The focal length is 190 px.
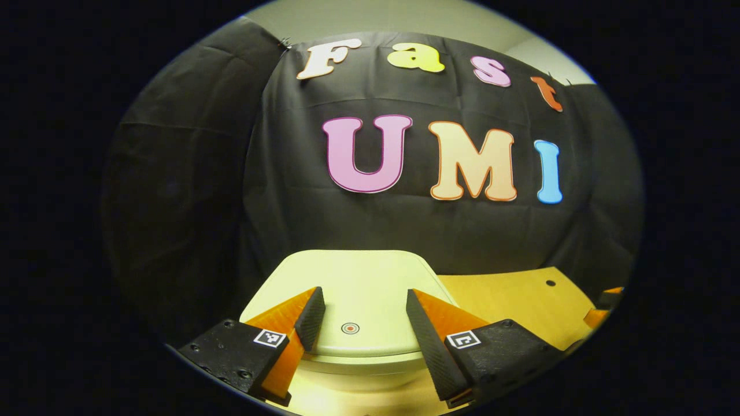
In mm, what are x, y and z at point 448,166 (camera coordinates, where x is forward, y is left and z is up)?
(557, -265, 169)

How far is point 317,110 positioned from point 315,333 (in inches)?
29.26

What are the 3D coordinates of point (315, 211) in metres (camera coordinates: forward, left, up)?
(0.697, 0.209, -0.001)

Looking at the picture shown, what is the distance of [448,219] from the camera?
0.60 metres

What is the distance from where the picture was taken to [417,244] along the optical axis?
0.65 m

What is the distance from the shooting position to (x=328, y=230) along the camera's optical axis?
70.9cm

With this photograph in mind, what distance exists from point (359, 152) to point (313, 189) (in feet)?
0.77

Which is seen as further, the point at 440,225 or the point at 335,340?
the point at 440,225

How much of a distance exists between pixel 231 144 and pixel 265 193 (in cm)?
28.7

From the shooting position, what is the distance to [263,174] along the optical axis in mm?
681

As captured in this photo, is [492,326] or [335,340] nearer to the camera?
[492,326]

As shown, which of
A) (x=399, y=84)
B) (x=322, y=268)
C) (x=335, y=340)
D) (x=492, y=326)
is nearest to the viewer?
(x=492, y=326)

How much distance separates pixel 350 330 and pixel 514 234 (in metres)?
0.72

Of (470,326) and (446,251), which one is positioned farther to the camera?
(446,251)

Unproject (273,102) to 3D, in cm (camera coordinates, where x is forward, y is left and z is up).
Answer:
(60.7, 42.8, 54.9)

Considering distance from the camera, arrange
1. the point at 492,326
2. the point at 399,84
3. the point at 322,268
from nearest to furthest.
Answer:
1. the point at 492,326
2. the point at 322,268
3. the point at 399,84

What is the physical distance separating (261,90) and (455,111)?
804mm

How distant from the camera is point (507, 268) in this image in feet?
1.92

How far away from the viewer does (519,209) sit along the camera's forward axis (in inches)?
20.93

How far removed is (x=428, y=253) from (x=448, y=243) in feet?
0.28

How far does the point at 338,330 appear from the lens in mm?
118

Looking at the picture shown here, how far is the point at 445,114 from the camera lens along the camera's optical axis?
51.9cm

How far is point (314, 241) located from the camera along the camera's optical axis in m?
0.74
